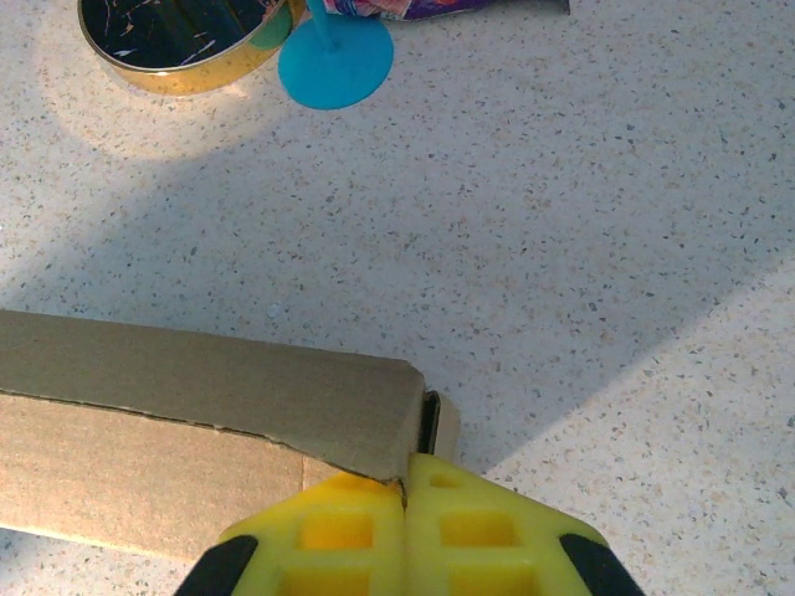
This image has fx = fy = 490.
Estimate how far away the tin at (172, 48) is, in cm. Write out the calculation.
Real span ≈ 12.0 cm
Edges: (92, 48), (278, 48)
Span in the image = 278 - 92 = 186 px
Distance from the camera = focal length × real span / span in the image = 490 × 12.0 / 186 = 31.6 cm
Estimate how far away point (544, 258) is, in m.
0.252
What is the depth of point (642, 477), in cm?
21.8
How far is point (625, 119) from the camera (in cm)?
26.7
